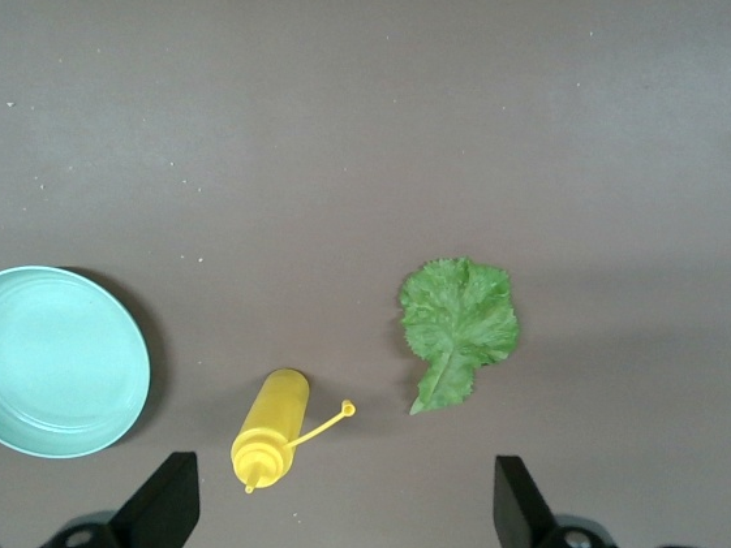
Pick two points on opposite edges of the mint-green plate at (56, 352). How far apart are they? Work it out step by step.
Real size ≈ 19.5 cm
Opposite edges: (57, 268), (57, 457)
Size in the image = 457 − 268 = 189 px
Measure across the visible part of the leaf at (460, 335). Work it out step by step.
Real size ≈ 14.0 cm
Opposite edges: (453, 259), (467, 396)
Size in the image = √((467 − 453)² + (396 − 259)²) = 138 px
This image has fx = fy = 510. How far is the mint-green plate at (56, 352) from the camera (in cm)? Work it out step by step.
Distance from the camera = focal length × real size ÷ size in the image = 510 × 19.5 ÷ 189 = 52.6 cm
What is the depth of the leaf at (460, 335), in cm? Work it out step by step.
Distance from the camera = focal length × real size ÷ size in the image = 510 × 14.0 ÷ 138 = 51.7 cm
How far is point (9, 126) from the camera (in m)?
0.472
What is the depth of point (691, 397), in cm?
52.9
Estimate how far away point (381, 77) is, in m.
0.467
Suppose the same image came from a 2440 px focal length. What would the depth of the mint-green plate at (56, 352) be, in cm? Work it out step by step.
Distance from the camera = focal length × real size ÷ size in the image = 2440 × 19.5 ÷ 189 = 251.7 cm
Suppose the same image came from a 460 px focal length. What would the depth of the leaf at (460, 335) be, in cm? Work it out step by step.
Distance from the camera = focal length × real size ÷ size in the image = 460 × 14.0 ÷ 138 = 46.7 cm
